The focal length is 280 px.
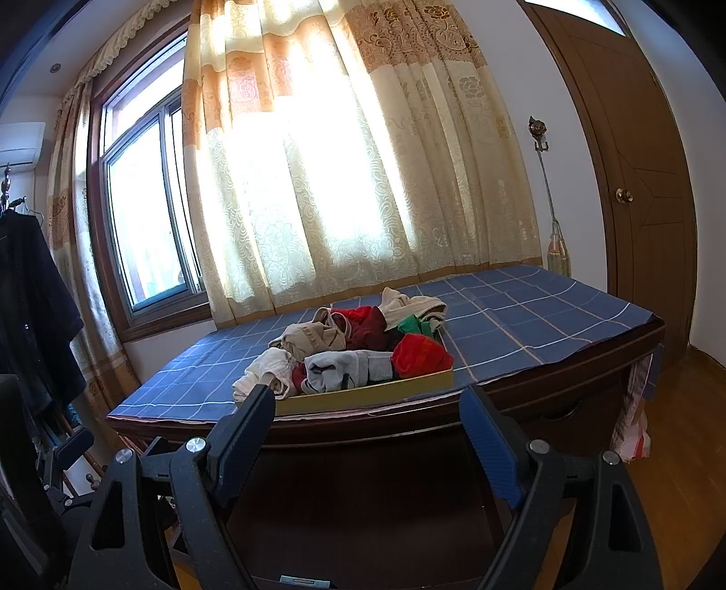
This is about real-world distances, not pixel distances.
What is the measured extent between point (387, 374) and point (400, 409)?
4.8 centimetres

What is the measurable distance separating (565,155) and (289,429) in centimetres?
112.6

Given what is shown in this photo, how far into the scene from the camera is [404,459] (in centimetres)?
42.2

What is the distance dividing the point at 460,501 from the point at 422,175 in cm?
77.9

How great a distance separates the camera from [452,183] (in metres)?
0.73

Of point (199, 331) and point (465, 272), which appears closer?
point (465, 272)

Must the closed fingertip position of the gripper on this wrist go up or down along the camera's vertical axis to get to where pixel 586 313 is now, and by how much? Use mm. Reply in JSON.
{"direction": "up", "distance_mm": 36}

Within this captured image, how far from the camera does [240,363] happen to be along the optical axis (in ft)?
1.93

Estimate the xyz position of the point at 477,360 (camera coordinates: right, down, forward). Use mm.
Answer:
(160, 68, 376)

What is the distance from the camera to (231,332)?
871 mm

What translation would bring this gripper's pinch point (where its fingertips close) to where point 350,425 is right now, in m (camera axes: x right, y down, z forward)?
(-0.021, 0.107, 0.209)

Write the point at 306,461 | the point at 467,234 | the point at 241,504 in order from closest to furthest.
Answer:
1. the point at 241,504
2. the point at 306,461
3. the point at 467,234

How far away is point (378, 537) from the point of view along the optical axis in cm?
28.7

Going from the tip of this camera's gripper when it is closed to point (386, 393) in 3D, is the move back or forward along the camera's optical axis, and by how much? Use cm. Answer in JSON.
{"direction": "forward", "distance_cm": 20.4}

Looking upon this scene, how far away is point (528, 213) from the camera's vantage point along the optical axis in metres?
0.75

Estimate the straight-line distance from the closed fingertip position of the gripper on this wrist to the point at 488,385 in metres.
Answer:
0.25

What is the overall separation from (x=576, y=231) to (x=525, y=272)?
0.33m

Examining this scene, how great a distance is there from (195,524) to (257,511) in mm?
441

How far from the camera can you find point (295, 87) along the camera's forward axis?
0.65 metres

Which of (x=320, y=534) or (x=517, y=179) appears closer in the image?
(x=320, y=534)

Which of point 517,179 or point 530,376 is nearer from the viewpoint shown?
point 530,376

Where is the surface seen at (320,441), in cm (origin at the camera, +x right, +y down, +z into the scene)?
(-6.5, 18.1, 36.2)

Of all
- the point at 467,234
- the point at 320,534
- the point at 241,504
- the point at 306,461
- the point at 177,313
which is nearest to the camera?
the point at 320,534

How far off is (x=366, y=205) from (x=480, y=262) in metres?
0.40

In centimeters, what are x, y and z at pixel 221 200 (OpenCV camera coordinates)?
(-47.6, -37.0, 77.5)

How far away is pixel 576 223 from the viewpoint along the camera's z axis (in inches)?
29.40

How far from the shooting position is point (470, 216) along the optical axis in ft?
2.54
